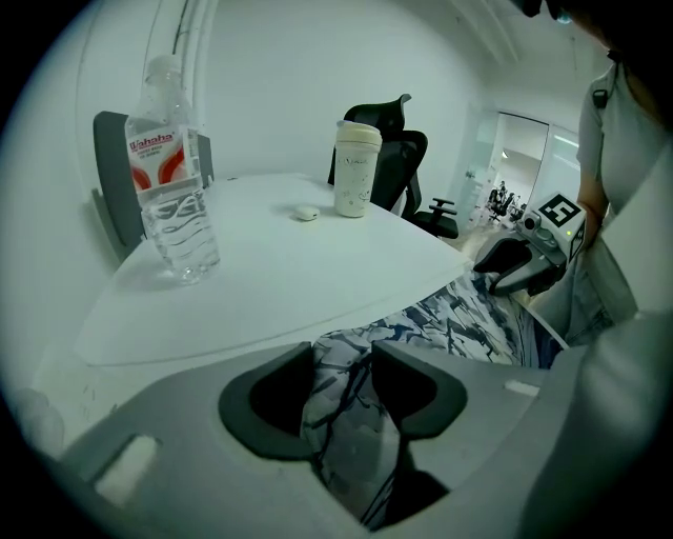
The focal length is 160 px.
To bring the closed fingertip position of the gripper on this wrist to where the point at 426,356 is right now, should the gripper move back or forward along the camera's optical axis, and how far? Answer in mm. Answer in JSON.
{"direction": "back", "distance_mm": 44}

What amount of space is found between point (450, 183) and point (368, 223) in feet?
8.167

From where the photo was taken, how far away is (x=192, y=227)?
0.114 metres

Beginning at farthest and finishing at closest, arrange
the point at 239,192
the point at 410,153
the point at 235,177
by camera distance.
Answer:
the point at 235,177 → the point at 239,192 → the point at 410,153

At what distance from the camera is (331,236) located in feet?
0.819

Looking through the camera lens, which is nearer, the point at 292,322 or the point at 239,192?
the point at 292,322

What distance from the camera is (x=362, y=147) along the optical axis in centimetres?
24.4

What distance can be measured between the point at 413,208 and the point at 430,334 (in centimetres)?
162.0

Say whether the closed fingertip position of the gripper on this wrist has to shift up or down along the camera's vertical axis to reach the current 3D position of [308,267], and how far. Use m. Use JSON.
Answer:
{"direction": "up", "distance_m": 0.052}

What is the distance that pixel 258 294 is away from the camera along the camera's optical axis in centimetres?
14.2

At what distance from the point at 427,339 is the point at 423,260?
132mm

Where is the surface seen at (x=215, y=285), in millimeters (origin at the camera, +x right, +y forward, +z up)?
(-128, 141, -20)

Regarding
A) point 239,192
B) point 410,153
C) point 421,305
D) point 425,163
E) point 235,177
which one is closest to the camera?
point 421,305

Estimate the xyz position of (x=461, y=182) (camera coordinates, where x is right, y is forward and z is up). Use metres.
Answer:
(1.952, 1.973, 1.327)

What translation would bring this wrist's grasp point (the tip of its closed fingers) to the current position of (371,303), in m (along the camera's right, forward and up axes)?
(0.024, 0.038, 0.017)

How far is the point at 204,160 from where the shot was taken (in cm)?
52.3

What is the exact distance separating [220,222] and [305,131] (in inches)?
37.85

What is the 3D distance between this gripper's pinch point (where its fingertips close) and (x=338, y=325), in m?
0.018

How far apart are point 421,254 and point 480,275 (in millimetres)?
97

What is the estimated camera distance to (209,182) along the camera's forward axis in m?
0.596

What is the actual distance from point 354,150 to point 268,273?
0.835ft

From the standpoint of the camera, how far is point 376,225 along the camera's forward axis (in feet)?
1.006

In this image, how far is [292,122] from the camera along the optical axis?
2.472 ft

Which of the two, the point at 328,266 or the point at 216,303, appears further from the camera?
the point at 328,266

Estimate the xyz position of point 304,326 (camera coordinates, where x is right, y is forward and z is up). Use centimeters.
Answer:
(-2.7, 12.2, -4.9)

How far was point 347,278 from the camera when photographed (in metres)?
0.174

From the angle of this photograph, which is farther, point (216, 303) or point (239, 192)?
point (239, 192)
